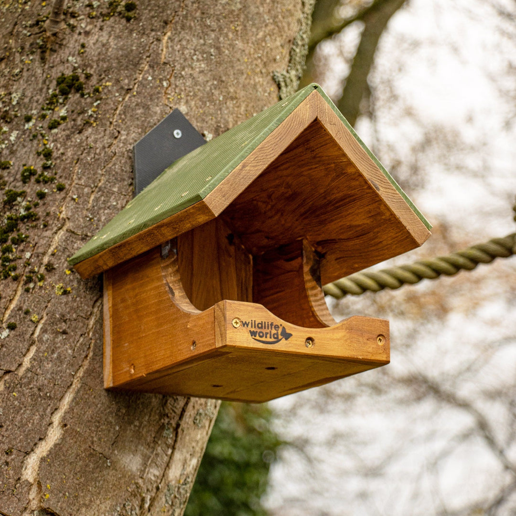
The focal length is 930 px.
Q: I'd like the distance from the camera to the green felt roof at (x=208, y=174).
A: 0.678 meters
